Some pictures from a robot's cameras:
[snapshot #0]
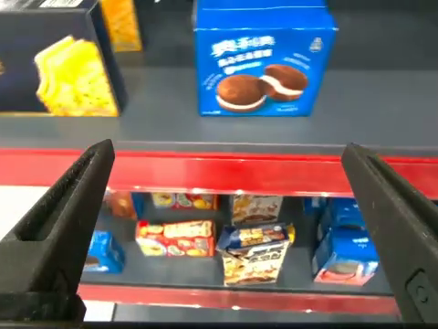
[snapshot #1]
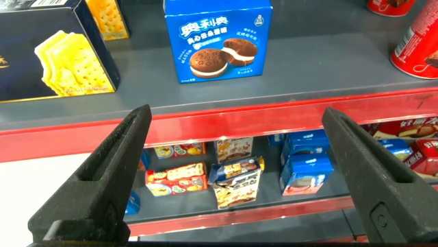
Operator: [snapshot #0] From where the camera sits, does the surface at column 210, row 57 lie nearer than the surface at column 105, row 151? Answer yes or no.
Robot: No.
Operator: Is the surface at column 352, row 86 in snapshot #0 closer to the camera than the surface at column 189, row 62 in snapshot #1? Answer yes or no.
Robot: No.
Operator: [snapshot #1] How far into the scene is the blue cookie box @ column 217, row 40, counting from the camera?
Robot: 24.4 cm.
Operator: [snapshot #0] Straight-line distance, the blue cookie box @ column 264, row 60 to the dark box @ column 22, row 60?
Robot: 20.3 cm.
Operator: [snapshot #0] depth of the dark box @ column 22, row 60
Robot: 24.2 cm.
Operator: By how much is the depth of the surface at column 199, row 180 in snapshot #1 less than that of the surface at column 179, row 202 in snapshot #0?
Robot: 9.6 cm.
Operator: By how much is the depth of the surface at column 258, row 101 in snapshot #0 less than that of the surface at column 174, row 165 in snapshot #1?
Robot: 37.5 cm.
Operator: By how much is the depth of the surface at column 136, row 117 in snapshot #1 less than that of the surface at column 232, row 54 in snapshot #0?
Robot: 13.4 cm.
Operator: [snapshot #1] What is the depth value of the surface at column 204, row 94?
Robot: 27.1 cm.
